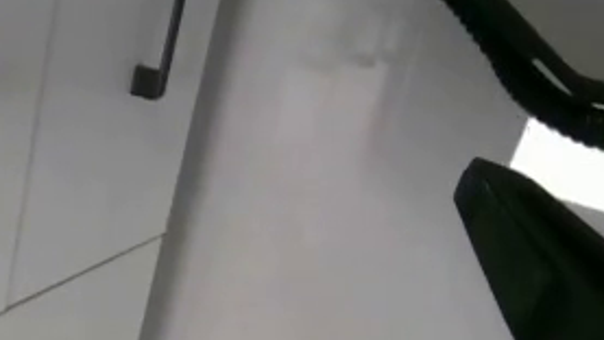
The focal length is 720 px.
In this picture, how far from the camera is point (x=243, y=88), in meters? 0.638 m
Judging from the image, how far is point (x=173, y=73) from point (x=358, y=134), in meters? 0.201 m
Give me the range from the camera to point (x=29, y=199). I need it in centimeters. 38.2 cm
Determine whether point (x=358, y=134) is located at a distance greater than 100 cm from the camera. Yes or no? no
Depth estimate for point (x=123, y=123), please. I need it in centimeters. 44.7 cm
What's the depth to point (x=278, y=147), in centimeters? 64.0 cm
